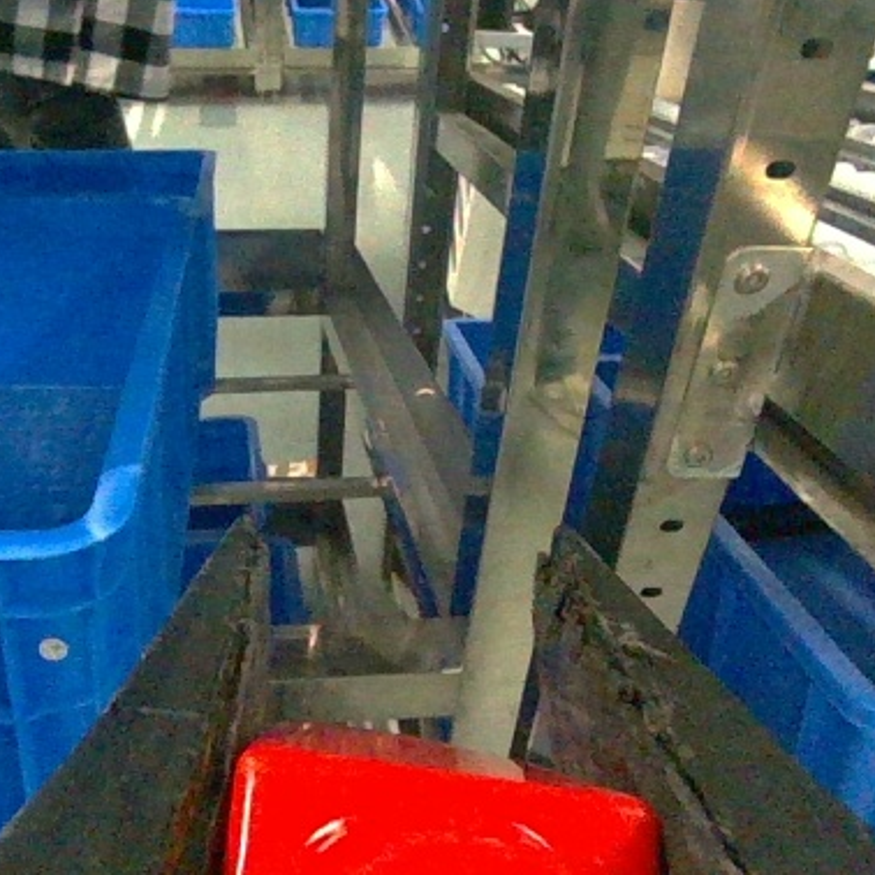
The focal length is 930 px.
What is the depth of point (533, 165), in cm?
36.6
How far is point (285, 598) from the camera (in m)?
0.958
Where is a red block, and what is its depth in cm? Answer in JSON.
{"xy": [434, 811], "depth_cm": 6.8}
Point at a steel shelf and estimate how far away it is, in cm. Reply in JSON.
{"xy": [762, 112], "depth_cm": 36.0}
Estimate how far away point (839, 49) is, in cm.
34.7
